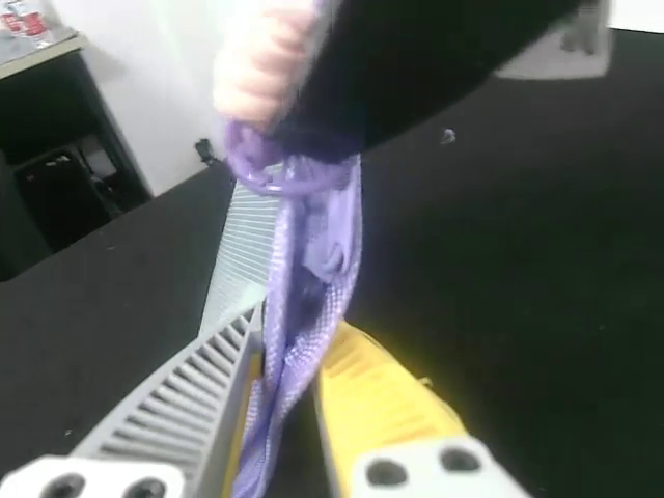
Question: From the camera's viewpoint, is the point at (202, 454) closer in than the point at (623, 314)? Reply YES or NO.
Answer: YES

Question: Depth to the point at (560, 464), please.
Answer: 228mm

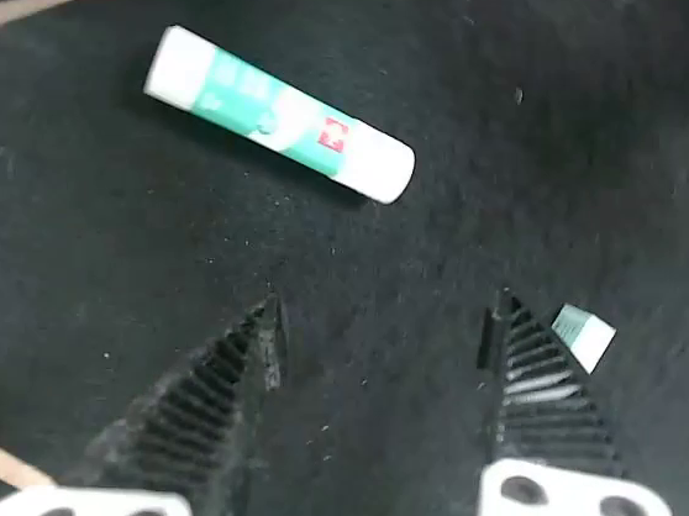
Question: From the camera's viewpoint, is the point at (104, 352) closer in than the block at (584, 333)? Reply YES or NO.
Answer: YES

Question: Depth to the point at (394, 404), please.
Answer: 206mm

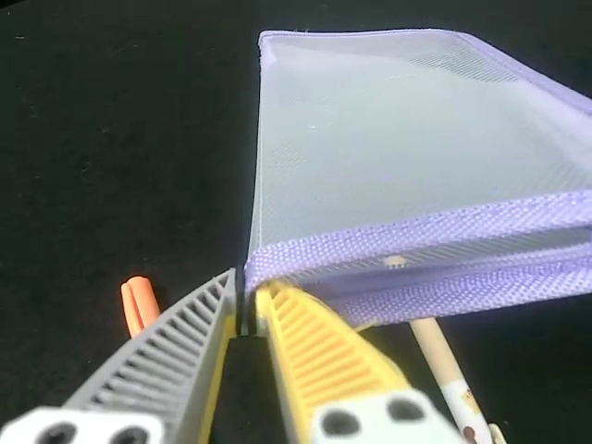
Question: From the camera's viewpoint, is the point at (563, 16) closer in than the point at (478, 403)? Reply YES or NO.
Answer: NO

Question: Depth to the point at (586, 364), please.
Answer: 184mm

